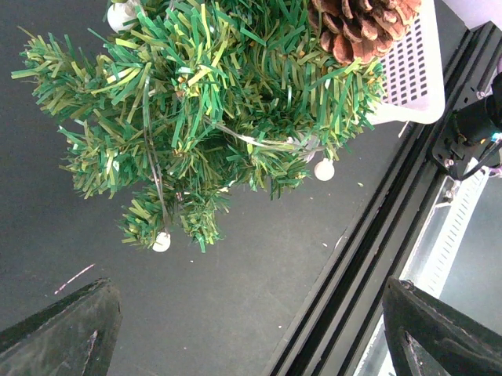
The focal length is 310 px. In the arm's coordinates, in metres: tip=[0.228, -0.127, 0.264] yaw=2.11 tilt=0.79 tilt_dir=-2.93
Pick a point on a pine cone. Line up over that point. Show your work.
Pine cone: pixel (361, 29)
Spot straight below the gripper: (181, 287)
Gap right in the picture ~ 0.032 m
Gap up in the picture ~ 0.090 m
Picture right, in the arm's axes = (cos(yaw), sin(yaw)) = (cos(2.11), sin(2.11)) = (-0.513, 0.858)
Picture up, in the arm's axes = (-sin(yaw), cos(yaw)) = (-0.858, -0.513)
Move = gap right * picture right + gap up * picture up = 0.032 * (-0.513, 0.858) + 0.090 * (-0.858, -0.513) = (-0.094, -0.019) m
Target = tip + move = (0.228, -0.127) + (-0.094, -0.019) = (0.134, -0.146) m
Length of the move = sqrt((-0.094)**2 + (-0.019)**2) = 0.096 m
Lined up before moving (within 0.02 m)? 0.096 >= 0.02, so no
